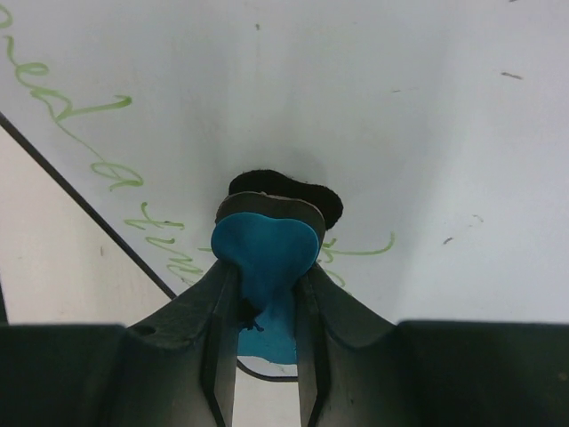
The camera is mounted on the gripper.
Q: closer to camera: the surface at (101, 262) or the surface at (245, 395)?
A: The surface at (101, 262).
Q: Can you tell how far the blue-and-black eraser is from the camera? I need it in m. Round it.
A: Roughly 0.12 m.
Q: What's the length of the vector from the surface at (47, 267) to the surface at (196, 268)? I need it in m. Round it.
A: Roughly 0.08 m.
